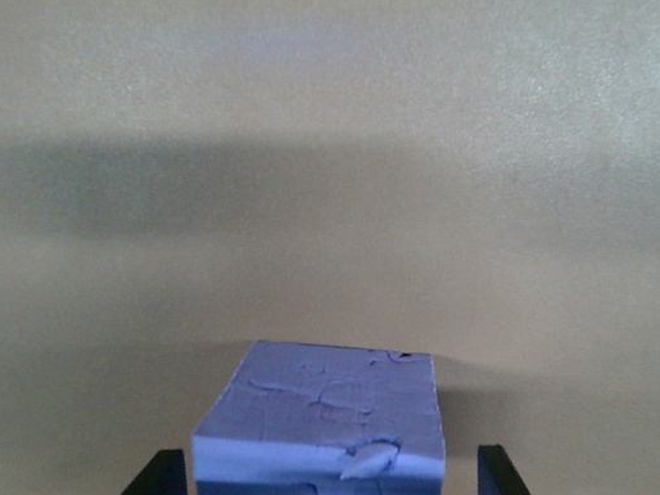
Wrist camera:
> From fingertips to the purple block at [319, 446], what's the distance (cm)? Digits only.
4.9
